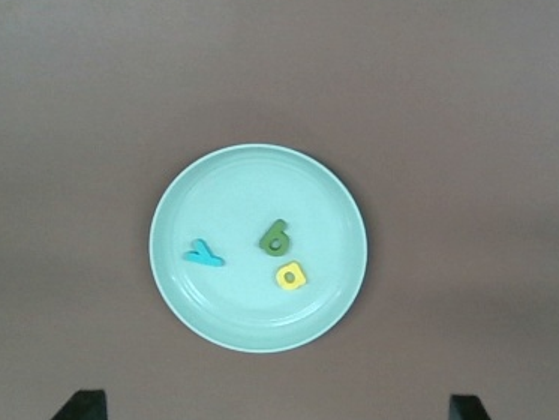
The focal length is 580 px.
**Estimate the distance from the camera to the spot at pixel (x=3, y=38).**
53.5cm

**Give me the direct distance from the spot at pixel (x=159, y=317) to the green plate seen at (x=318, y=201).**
19.7cm

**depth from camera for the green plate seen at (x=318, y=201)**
53.6cm

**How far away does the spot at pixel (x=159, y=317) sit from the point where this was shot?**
58.4cm

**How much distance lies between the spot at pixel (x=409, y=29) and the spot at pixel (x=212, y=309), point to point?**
32.0cm

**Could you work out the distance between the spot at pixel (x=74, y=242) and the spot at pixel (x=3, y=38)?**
19.7cm

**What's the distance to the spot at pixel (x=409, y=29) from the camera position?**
50.0cm

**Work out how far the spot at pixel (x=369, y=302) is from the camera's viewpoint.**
56.0cm

